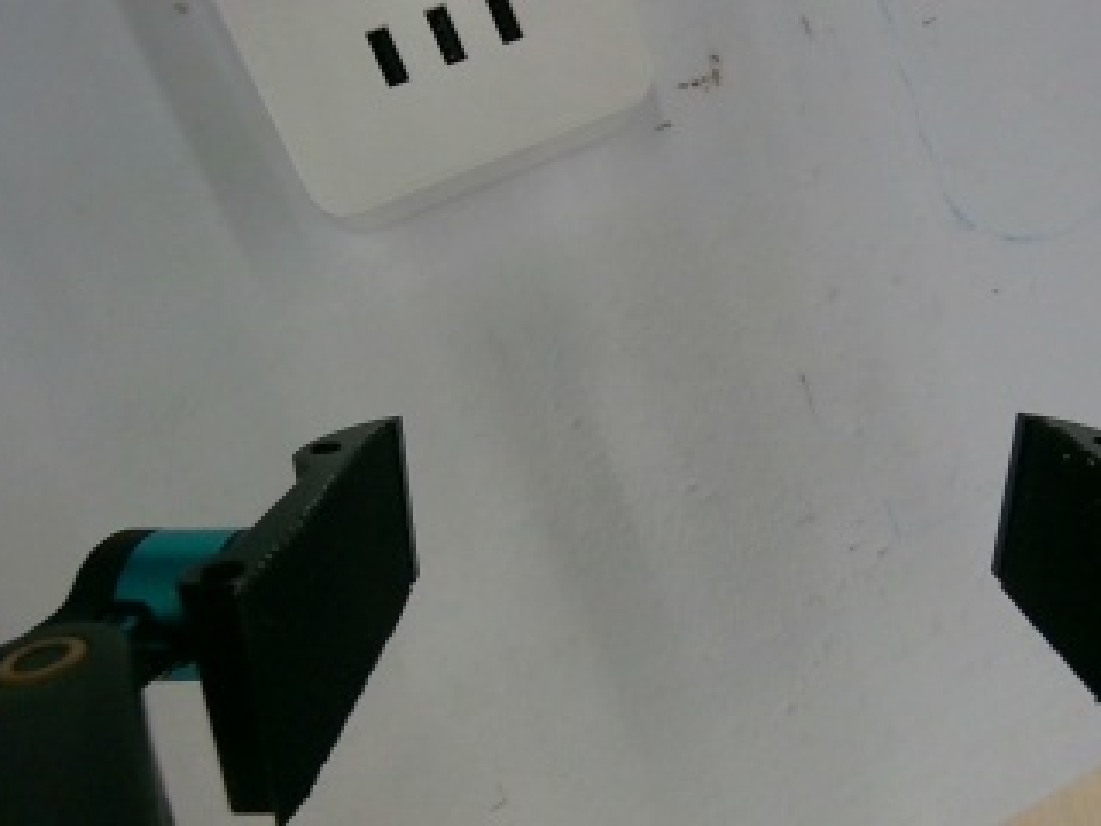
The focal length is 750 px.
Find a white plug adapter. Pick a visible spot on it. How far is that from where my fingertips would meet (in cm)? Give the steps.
Where the fingertips would meet: pixel (684, 455), depth ≈ 11.2 cm
White plug adapter: pixel (424, 94), depth ≈ 16.7 cm
Forward = object depth - fingertip depth = 16.7 - 11.2 = 5.5 cm
Right of the fingertips ≈ -5.4 cm
Down from the fingertips ≈ -7.8 cm
Total distance = √(forward² + right² + down²) = √(5.5² + (-5.4)² + (-7.8)²) = 11.0 cm
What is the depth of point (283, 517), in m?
0.074
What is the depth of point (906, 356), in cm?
23.1
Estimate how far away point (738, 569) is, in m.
0.229
